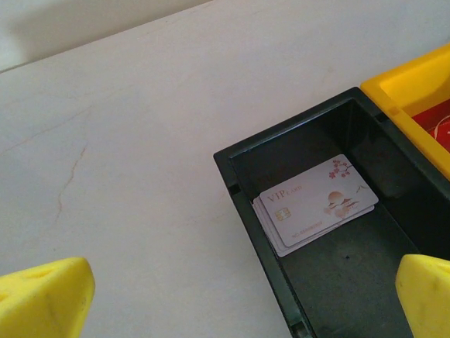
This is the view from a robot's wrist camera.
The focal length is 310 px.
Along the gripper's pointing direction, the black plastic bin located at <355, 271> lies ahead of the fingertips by 10.1cm.
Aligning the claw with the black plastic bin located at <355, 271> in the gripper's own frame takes 8.5cm to the right and 10.4cm down.
